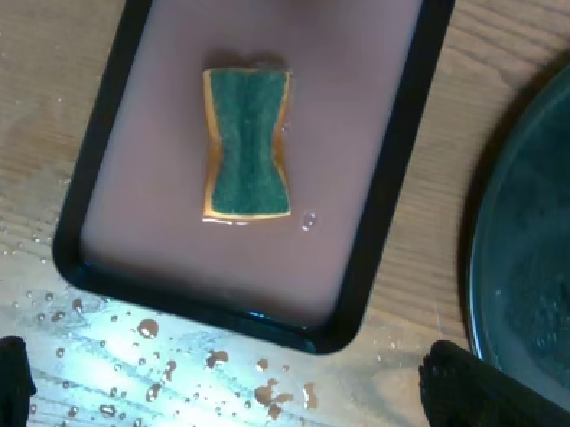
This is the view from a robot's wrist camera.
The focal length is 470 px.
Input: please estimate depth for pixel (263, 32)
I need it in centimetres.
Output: 30.7 cm.
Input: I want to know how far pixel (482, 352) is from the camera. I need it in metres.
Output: 0.342 m.
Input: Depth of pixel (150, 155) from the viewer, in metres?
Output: 0.296 m.
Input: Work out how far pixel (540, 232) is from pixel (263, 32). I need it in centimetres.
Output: 23.7 cm.
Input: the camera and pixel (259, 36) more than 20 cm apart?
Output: Yes.
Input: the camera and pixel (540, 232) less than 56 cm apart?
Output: Yes.
